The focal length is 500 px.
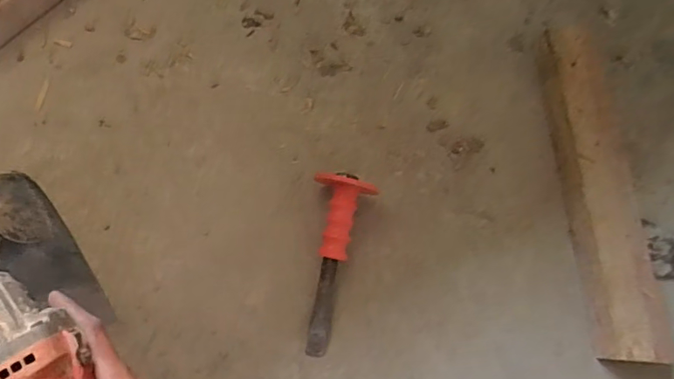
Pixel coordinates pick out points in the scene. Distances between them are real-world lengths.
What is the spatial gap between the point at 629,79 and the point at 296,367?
58.3 cm

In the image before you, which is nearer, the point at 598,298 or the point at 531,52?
the point at 598,298

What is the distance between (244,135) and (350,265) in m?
0.206

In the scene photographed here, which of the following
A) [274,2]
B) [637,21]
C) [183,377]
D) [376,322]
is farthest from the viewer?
[637,21]

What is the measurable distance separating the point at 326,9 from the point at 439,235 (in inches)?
13.56

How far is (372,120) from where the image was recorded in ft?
2.183

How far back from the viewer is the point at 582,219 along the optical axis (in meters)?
0.653

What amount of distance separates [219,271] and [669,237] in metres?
0.540

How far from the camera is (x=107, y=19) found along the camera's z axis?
631mm

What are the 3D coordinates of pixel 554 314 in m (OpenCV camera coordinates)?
(0.239, 0.139, 0.635)

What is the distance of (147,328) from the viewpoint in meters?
0.547

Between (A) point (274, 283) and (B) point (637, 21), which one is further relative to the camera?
(B) point (637, 21)

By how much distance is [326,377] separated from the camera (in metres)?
0.569

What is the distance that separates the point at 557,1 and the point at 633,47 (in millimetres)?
121

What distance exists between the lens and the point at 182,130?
60.9 centimetres

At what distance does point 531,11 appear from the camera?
74.6cm

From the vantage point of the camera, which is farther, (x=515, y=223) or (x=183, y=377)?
(x=515, y=223)

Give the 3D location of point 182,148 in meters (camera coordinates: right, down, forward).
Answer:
(-0.197, -0.052, 0.603)

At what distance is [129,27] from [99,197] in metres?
0.244

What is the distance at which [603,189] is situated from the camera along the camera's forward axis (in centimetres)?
64.8

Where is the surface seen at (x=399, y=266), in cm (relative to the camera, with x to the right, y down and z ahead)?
(6.9, 9.0, 62.9)

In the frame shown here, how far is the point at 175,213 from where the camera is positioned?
1.930 feet

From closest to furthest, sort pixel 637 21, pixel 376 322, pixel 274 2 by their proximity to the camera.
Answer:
pixel 376 322
pixel 274 2
pixel 637 21
